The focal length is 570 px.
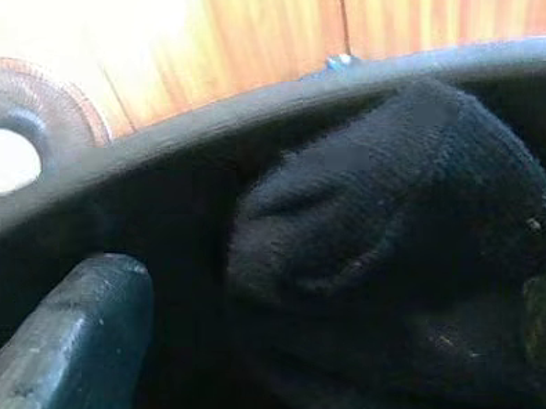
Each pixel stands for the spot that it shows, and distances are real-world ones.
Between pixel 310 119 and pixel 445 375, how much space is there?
2.28 inches

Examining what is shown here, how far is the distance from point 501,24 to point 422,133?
0.750 m

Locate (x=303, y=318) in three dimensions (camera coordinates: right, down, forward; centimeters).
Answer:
(0.6, 2.3, 11.2)

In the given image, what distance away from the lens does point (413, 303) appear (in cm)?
10.8

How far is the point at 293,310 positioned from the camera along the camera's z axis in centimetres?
10.9

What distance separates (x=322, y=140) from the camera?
0.100 metres

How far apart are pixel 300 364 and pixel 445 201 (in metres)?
0.054

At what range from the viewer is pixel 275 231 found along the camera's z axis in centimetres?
10.1

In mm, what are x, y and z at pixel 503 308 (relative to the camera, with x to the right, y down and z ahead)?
(43, 20, 103)

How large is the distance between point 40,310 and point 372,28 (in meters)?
1.032

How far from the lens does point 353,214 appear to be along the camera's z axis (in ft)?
0.308

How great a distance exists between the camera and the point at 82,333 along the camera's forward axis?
0.230ft

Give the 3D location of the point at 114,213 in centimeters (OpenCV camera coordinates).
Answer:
(-2.9, 0.2, 10.4)

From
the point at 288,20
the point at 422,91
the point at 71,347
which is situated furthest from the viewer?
the point at 288,20

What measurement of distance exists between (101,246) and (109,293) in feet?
0.085

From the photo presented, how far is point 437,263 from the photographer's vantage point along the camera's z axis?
3.92 inches

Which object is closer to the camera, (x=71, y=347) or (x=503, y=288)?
(x=71, y=347)

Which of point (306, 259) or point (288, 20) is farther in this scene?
point (288, 20)

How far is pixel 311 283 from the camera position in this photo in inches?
4.07

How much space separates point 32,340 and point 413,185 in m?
0.059

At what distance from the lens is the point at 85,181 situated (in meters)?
0.101

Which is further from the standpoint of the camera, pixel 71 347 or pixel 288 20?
pixel 288 20

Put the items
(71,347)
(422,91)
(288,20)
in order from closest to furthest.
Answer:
(71,347) → (422,91) → (288,20)
